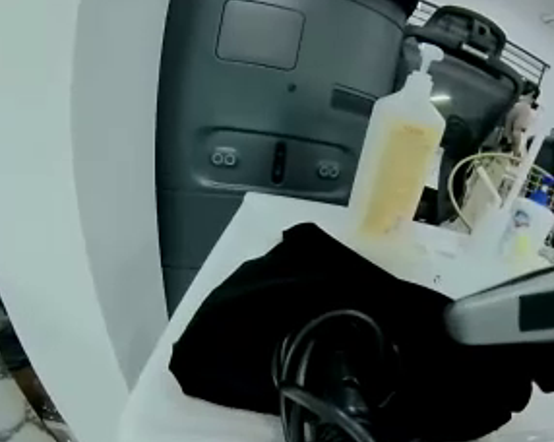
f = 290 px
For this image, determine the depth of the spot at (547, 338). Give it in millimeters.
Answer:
92 millimeters, roughly.
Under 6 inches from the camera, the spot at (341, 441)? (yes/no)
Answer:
Yes.
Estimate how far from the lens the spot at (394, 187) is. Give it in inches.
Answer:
The depth is 16.6 inches.
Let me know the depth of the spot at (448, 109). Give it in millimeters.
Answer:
About 940 millimeters from the camera.
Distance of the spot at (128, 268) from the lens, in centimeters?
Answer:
It's 51.5 centimeters away.
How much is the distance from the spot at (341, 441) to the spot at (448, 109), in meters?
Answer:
Estimated: 1.138 meters.
